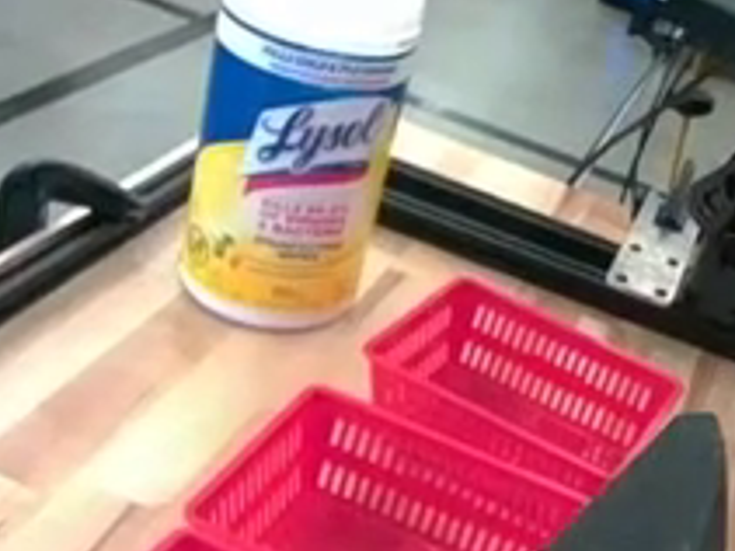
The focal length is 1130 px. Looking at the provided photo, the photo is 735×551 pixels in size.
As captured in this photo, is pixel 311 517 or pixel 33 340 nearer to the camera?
pixel 311 517

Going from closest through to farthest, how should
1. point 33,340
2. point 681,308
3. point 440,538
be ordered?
1. point 440,538
2. point 33,340
3. point 681,308

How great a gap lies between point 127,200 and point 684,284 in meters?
0.32

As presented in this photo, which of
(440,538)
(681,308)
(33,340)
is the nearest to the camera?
(440,538)

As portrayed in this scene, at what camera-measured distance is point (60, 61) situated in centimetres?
264.9

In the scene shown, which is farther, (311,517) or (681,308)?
(681,308)

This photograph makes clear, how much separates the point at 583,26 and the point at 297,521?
3094mm

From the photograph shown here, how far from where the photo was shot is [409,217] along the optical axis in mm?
723

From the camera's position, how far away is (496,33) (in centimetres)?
322.4

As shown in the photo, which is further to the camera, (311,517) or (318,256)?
(318,256)

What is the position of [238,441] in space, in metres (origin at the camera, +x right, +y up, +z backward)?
(-0.053, -0.074, -0.534)

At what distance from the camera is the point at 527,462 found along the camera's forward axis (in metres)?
0.51

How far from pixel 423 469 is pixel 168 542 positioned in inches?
4.25

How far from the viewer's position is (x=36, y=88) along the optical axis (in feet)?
8.31

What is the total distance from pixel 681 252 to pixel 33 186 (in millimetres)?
369

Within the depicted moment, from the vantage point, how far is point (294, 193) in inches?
22.74

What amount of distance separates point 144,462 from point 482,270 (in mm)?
259

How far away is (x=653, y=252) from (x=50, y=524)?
38.3 centimetres

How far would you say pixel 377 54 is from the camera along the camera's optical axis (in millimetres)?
557

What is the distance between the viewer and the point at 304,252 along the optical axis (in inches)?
23.28

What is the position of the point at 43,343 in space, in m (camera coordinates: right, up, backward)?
(-0.141, -0.031, -0.570)

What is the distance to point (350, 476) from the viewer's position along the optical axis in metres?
0.50

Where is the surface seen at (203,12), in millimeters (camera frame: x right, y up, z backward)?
(-379, 648, -2970)
